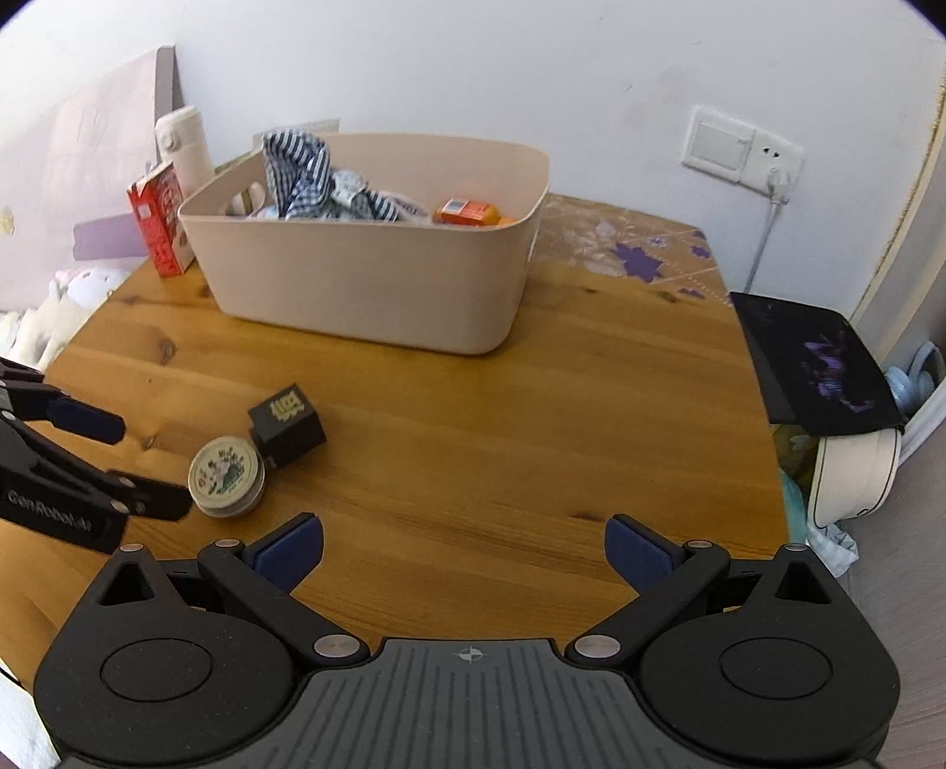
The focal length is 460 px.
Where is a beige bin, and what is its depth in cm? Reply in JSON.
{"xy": [431, 287], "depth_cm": 26.5}
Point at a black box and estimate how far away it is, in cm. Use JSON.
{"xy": [287, 428], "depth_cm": 25.1}
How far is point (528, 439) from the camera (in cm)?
28.8
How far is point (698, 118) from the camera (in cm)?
39.3
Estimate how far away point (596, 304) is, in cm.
37.7
